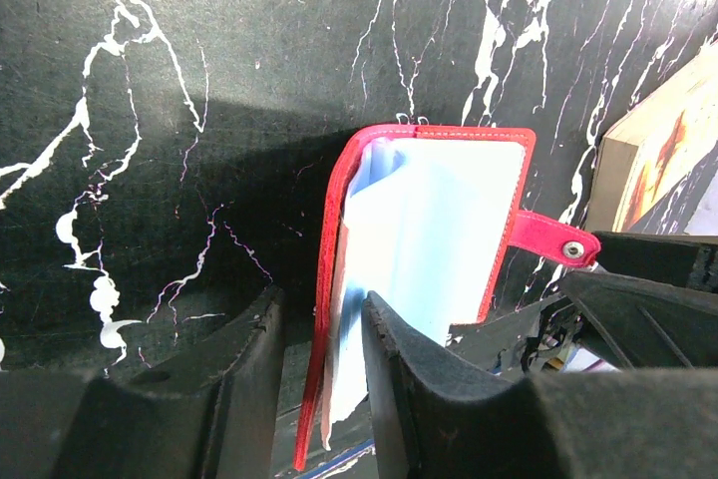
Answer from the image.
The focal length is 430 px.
Is the white sheet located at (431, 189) at a distance of less than 3 cm from the tips of the gripper fingers?
No
how far is the card holder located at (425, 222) in front of gripper along the direction its pointing
No need to be exact.
About 4 cm
Lateral shift needed to align the end effector with the card holder? No need to be exact.
Right by 4 cm
